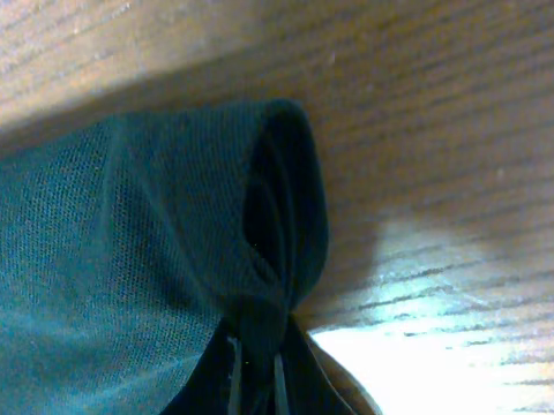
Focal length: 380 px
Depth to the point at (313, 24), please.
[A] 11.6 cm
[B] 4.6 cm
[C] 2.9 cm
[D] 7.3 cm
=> D
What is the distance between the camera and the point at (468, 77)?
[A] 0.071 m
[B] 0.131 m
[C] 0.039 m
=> A
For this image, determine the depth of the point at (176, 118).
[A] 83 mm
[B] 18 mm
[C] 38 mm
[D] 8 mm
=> A
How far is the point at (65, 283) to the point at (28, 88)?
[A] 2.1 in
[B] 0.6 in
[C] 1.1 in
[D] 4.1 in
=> A
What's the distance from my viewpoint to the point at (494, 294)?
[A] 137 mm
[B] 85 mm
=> B
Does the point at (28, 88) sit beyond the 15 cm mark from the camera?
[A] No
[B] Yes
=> A
